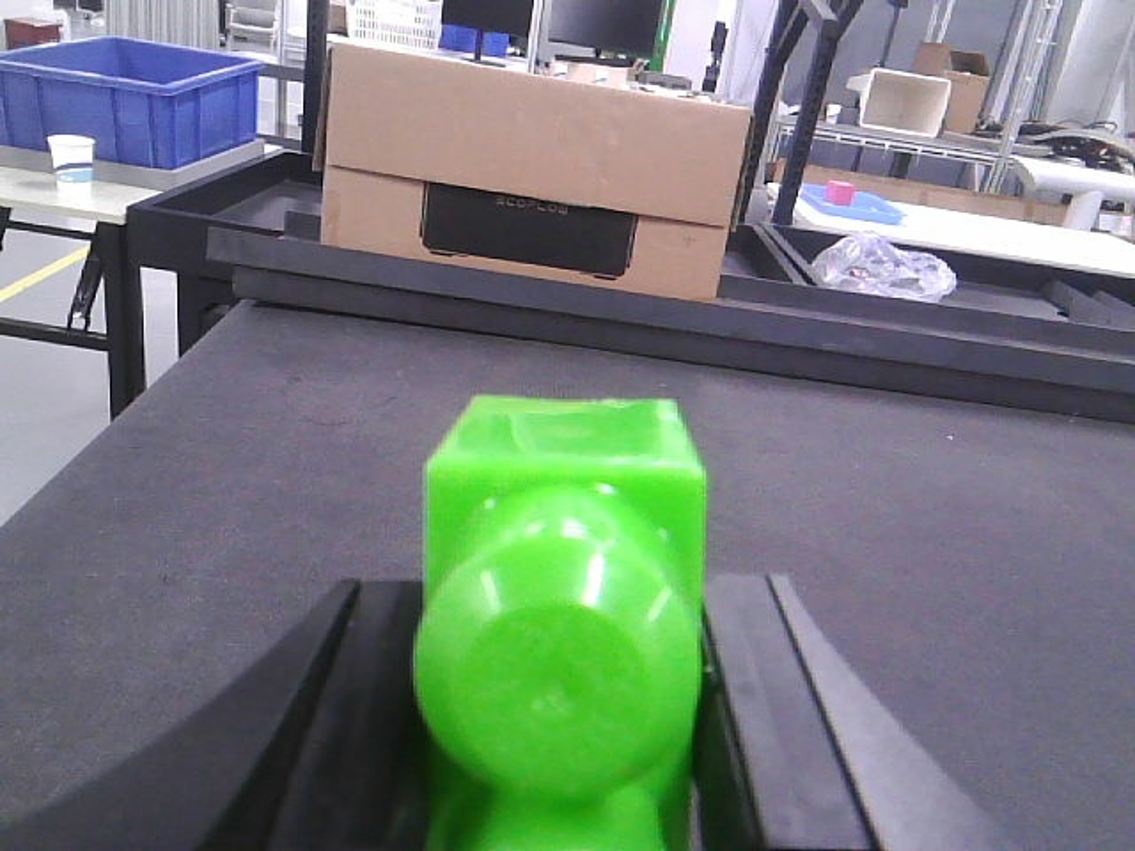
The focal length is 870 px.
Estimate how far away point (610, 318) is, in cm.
99.1
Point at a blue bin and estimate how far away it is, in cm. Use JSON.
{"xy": [133, 96], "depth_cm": 142.2}
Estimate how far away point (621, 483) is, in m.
0.09
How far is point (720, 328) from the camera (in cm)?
99.7
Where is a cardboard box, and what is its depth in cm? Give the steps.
Position in the image: (534, 169)
Opposite edges: (327, 141), (731, 208)
Span in pixels = √((731 − 327)² + (208 − 141)²) = 410 px
Real span ≈ 44.6 cm
Depth = focal length × real span / span in pixels = 870 × 44.6 / 410 = 94.6 cm
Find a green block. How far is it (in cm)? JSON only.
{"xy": [563, 530], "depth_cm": 8.5}
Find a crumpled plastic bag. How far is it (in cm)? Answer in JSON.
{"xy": [880, 268], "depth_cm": 165.9}
